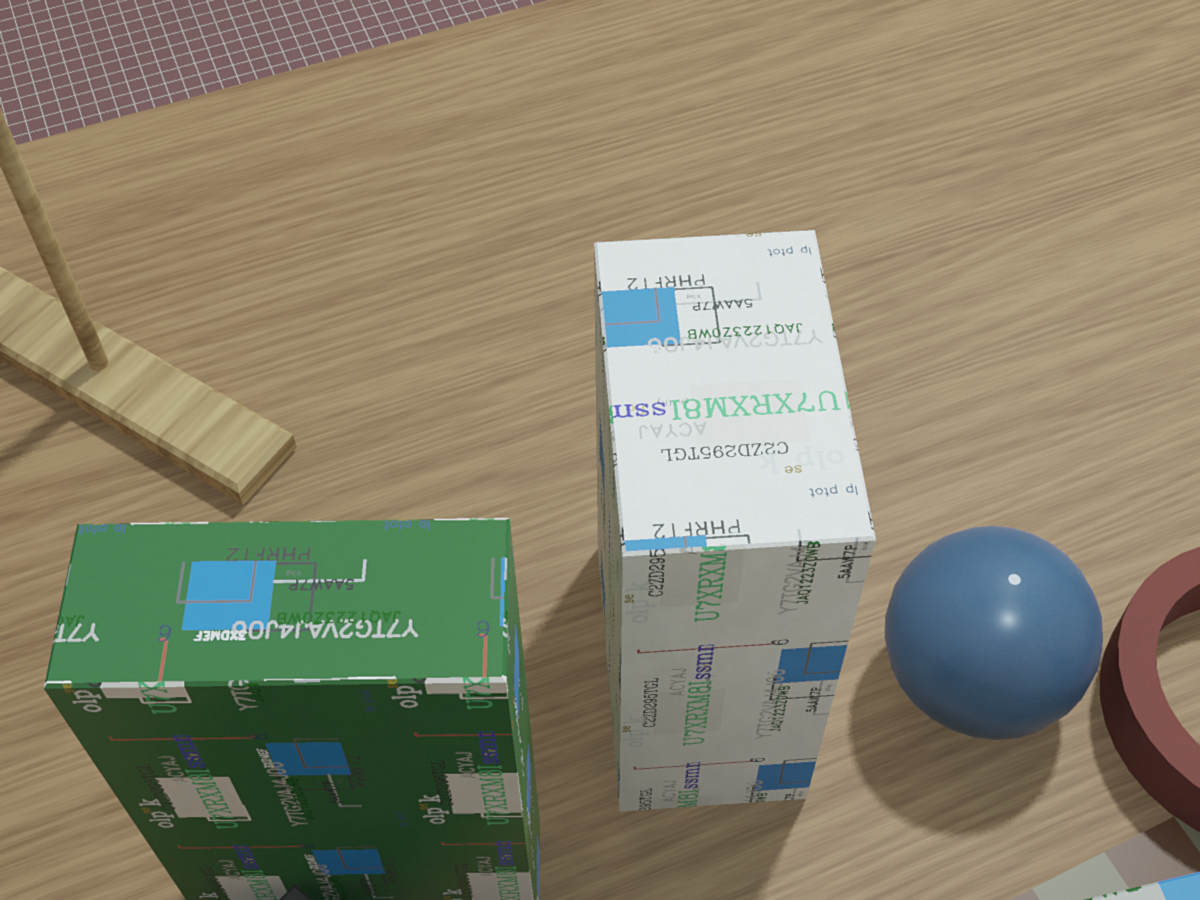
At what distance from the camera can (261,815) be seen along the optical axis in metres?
0.38

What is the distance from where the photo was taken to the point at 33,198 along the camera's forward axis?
0.51 metres

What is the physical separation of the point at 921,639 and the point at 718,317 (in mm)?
133

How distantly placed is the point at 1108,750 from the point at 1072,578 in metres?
0.07

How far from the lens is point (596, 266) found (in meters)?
0.42

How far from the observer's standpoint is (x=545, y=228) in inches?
25.17

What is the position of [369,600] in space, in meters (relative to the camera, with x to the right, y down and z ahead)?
(-0.049, 0.032, 0.335)

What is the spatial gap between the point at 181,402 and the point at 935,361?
28.2 cm

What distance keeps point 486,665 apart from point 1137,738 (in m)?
0.26

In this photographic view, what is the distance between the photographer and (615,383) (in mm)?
395

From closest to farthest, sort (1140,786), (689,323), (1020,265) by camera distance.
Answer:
(689,323), (1140,786), (1020,265)

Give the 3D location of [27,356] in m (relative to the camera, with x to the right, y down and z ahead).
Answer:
(-0.213, -0.035, 0.589)

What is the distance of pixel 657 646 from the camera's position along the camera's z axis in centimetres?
40.7

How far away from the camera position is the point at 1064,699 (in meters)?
0.47

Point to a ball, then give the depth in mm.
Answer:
(993, 632), 465 mm

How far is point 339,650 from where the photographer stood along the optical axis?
328 millimetres

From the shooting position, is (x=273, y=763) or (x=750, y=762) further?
(x=750, y=762)

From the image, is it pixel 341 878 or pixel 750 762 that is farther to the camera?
pixel 750 762
